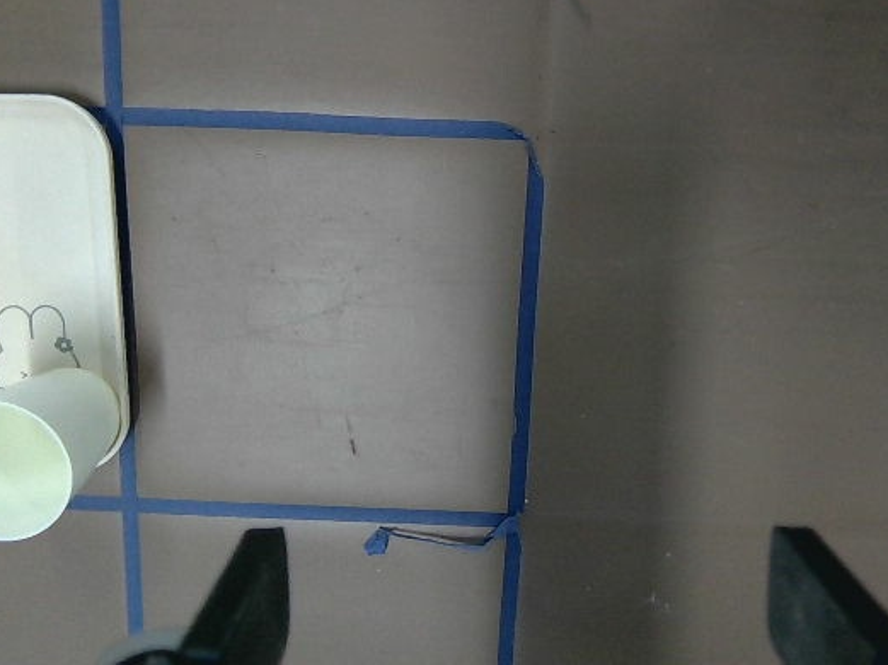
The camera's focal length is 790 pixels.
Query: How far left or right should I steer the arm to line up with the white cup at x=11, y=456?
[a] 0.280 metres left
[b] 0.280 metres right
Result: [a]
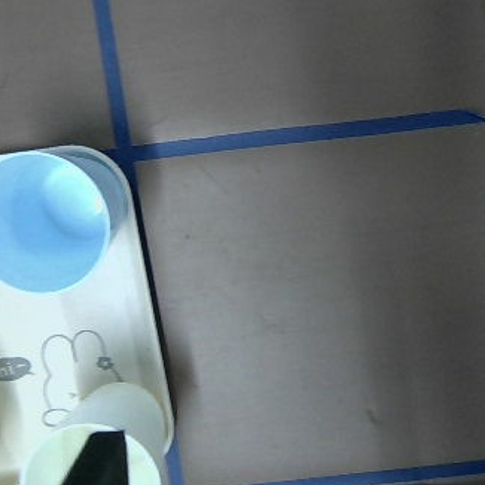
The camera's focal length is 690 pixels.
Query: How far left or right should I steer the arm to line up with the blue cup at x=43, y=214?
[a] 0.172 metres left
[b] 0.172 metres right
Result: [a]
